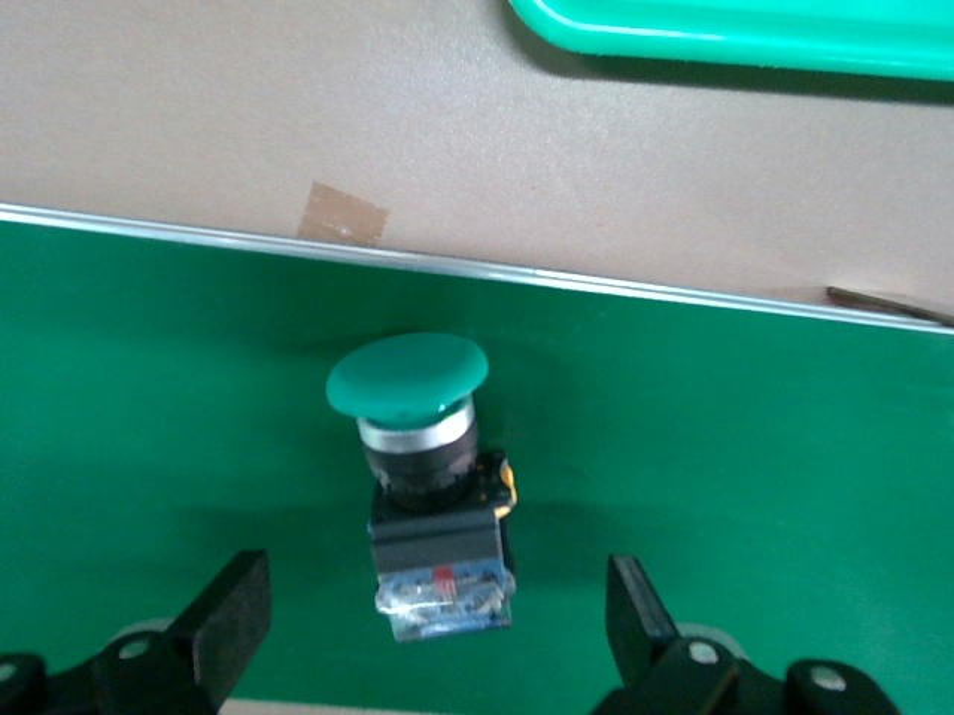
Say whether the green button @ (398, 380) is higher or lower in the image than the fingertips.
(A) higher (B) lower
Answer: A
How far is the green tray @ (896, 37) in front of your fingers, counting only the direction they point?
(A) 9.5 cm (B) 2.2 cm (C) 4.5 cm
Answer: C
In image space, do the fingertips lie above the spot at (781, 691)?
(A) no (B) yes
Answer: B
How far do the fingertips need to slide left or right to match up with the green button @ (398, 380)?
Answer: 1.0 cm left.
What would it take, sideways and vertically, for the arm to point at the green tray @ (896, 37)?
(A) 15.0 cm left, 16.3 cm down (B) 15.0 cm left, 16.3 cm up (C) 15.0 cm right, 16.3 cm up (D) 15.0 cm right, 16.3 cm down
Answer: C
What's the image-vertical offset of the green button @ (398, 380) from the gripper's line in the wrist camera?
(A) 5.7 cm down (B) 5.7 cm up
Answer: B
